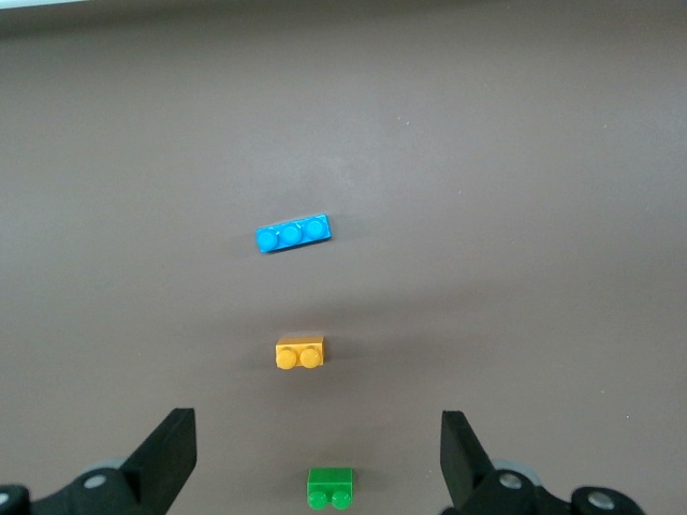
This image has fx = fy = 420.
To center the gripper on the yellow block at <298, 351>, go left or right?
Left!
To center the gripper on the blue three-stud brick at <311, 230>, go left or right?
Left!
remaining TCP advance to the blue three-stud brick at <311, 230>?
About 15.0 in along the axis.
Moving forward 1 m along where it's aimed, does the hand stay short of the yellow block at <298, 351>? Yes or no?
no
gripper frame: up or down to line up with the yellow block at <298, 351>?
It's down.
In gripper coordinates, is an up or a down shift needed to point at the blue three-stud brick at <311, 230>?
Move the gripper up.
